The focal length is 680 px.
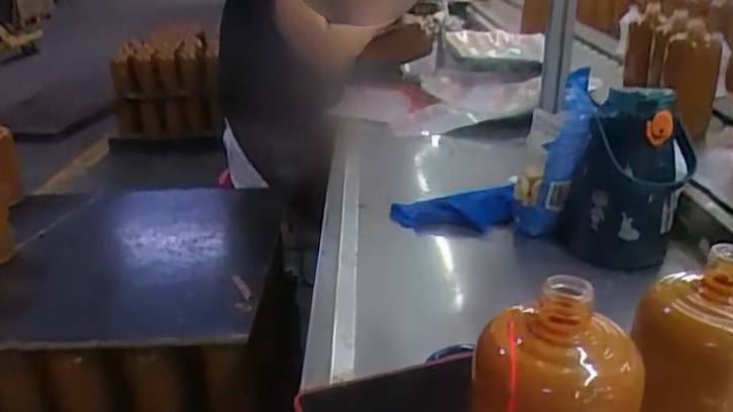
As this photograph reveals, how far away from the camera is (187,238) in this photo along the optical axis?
1287mm

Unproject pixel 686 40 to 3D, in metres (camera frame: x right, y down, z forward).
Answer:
(0.575, -0.297, 1.227)

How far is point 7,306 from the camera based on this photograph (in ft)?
3.871

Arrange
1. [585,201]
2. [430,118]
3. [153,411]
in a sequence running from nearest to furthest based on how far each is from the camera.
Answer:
[585,201]
[153,411]
[430,118]

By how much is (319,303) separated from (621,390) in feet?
2.073

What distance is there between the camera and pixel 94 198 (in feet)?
4.679

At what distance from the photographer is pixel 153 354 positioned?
992mm

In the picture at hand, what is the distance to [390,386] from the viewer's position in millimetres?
587

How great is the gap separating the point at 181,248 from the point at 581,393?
1.044 meters

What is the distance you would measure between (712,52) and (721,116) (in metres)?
0.131

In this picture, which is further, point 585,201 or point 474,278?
point 474,278

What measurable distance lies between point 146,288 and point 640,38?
3.561 ft

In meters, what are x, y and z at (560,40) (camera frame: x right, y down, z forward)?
(0.424, -0.360, 1.487)

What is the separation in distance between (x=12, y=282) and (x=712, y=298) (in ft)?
3.759

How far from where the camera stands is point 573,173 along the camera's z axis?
0.829 metres

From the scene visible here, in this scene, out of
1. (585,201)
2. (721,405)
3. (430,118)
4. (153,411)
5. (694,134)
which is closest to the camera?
(721,405)

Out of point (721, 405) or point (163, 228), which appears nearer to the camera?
point (721, 405)

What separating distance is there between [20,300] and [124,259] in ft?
0.642

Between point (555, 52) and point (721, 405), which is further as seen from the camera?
point (555, 52)

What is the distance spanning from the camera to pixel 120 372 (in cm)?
100.7

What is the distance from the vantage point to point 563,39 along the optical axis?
1484mm

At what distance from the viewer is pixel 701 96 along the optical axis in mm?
1199

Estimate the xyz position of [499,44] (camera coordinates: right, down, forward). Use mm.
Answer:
(348, -422, 1787)
